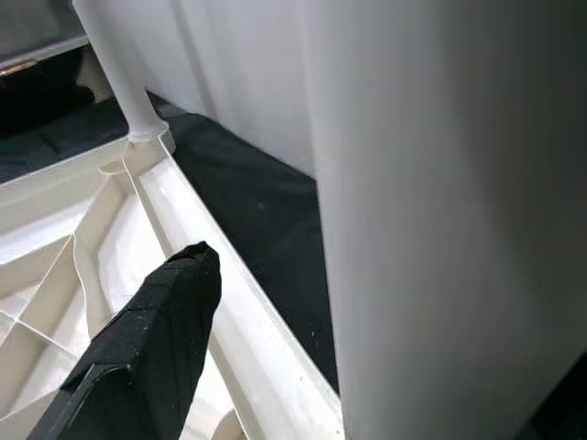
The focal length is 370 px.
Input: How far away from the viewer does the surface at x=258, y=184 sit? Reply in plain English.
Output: About 17.9 in from the camera.
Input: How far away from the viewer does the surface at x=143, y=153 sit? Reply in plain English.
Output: About 18.1 in from the camera.
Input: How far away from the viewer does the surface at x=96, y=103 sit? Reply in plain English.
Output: About 31.9 in from the camera.
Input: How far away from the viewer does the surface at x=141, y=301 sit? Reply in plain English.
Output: About 3.0 in from the camera.
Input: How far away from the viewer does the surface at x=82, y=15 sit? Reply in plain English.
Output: About 15.0 in from the camera.
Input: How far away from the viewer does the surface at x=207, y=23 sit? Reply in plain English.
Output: About 16.4 in from the camera.
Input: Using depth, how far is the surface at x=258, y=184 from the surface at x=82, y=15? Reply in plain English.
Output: It's about 10.1 in.
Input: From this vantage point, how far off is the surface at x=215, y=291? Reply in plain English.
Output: The depth is 3.9 in.
